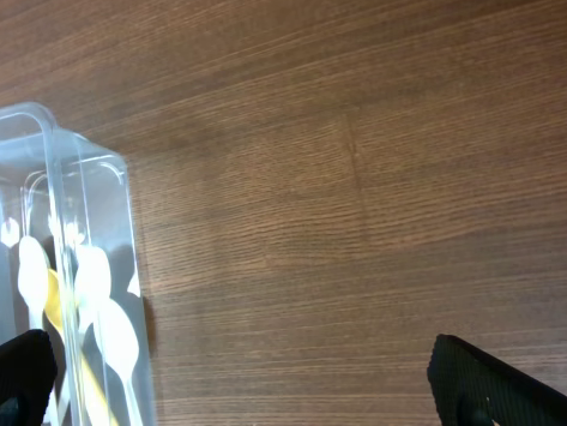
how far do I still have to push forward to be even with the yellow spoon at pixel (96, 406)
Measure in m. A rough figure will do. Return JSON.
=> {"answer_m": 0.15}
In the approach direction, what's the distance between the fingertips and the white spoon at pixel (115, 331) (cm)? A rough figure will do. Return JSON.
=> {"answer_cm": 16}
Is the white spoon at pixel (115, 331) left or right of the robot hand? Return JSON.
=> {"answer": "left"}
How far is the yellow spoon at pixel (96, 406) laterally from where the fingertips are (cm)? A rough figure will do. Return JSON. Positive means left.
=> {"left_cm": 12}
